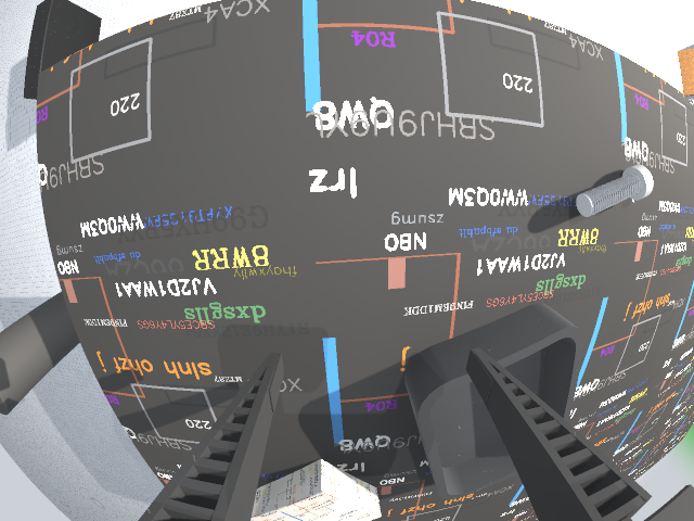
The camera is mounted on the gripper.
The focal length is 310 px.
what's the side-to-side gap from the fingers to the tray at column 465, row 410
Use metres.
0.079 meters to the right
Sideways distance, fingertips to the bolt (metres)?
0.166 meters to the right
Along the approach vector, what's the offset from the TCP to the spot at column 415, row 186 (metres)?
Around 0.057 meters
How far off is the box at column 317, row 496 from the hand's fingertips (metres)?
Around 0.154 meters
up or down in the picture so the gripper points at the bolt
Up
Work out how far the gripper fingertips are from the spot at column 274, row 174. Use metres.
Around 0.102 meters
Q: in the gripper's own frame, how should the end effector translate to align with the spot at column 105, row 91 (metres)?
0.154 meters to the left, then 0.134 meters up
